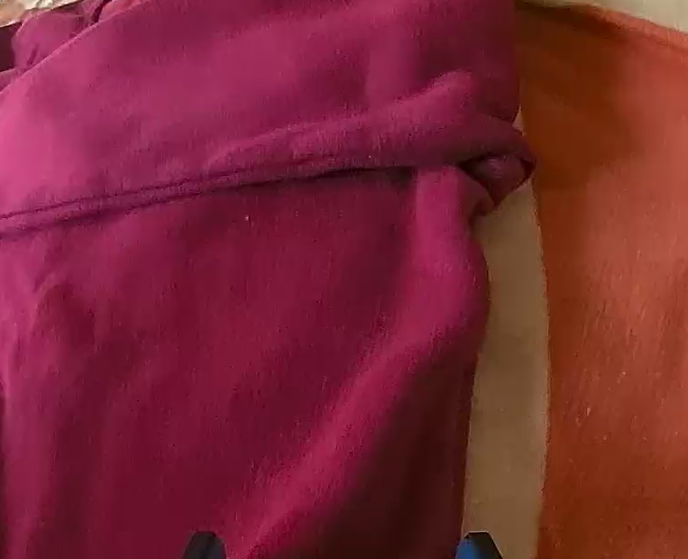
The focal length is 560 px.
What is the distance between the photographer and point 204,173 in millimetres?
200

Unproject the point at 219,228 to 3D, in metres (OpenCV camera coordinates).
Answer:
(-0.043, -0.019, 0.192)

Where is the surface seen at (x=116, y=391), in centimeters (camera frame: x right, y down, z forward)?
(-7.1, 3.3, 16.0)

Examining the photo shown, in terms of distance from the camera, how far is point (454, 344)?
0.456ft

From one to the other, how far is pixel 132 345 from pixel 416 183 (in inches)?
4.17

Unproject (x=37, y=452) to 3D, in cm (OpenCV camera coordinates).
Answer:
(-10.1, 5.2, 15.6)

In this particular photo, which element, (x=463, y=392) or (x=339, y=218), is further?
(x=339, y=218)

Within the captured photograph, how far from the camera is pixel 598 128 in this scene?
0.674 ft

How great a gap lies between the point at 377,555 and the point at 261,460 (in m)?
0.040

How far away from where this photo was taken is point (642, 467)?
0.411 ft

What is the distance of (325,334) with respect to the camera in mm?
156

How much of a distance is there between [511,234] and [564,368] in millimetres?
51

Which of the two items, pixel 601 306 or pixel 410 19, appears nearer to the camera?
pixel 601 306

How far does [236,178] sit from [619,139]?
149 millimetres

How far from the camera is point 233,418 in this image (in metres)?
0.146

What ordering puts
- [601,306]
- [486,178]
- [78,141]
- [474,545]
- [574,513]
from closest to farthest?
[474,545], [574,513], [601,306], [486,178], [78,141]

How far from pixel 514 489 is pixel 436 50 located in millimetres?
155

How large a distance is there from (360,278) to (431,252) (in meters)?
0.022

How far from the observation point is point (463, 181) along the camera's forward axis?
0.569ft

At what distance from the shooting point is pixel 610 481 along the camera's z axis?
125 millimetres

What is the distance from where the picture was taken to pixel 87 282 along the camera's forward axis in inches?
7.73

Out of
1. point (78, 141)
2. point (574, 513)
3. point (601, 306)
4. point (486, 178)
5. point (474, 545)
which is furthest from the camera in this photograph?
point (78, 141)
